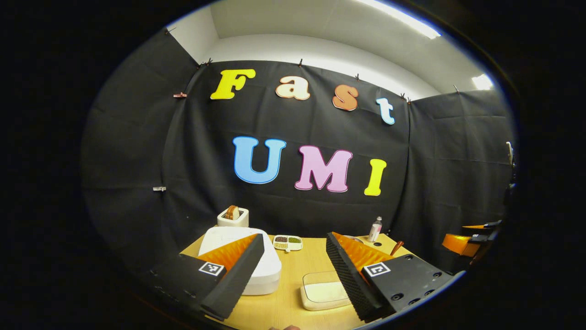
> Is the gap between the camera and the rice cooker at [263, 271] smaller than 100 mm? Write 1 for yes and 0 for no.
0
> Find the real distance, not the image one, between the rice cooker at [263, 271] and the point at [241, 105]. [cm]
Around 98.8 cm, point to point.
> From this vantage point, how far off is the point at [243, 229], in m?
Close to 0.502 m.
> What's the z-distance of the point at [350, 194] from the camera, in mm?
905 mm.
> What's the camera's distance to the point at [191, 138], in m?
I'd estimate 0.780 m.
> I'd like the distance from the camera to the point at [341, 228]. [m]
It's roughly 0.895 m from the lens.
